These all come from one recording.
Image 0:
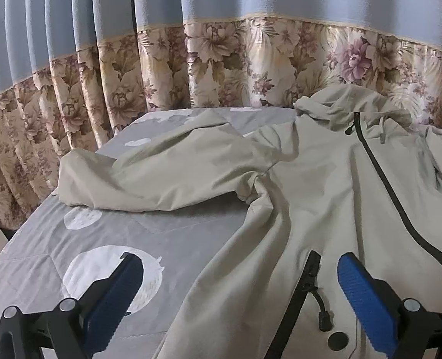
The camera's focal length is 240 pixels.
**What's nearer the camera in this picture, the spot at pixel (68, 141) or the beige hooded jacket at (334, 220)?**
The beige hooded jacket at (334, 220) is closer.

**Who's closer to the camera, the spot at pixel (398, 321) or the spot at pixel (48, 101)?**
The spot at pixel (398, 321).

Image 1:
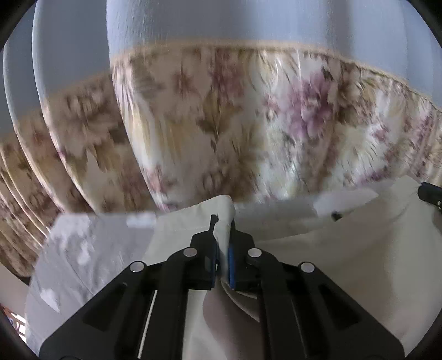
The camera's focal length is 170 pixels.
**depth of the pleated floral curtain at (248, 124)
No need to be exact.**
Its depth is about 317 mm.

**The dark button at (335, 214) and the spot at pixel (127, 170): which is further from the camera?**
It would be the spot at pixel (127, 170).

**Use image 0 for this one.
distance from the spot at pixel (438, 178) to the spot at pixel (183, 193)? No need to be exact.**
~374 mm

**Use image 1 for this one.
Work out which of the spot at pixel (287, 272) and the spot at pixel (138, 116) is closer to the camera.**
The spot at pixel (287, 272) is closest.

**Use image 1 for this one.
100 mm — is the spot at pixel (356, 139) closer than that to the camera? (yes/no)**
No

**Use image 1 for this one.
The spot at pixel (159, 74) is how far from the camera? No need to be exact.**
The camera is 162 mm from the spot at pixel (159, 74).

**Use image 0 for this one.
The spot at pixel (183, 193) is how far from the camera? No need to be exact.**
I'd estimate 263 mm.

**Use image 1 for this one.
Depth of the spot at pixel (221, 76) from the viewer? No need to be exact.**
Its depth is about 234 mm.

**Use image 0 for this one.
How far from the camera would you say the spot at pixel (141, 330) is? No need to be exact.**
Approximately 158 mm.

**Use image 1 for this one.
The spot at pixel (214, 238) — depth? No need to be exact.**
The camera is 95 mm from the spot at pixel (214, 238).

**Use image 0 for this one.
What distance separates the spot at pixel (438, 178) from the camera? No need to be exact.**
It's about 249 mm away.

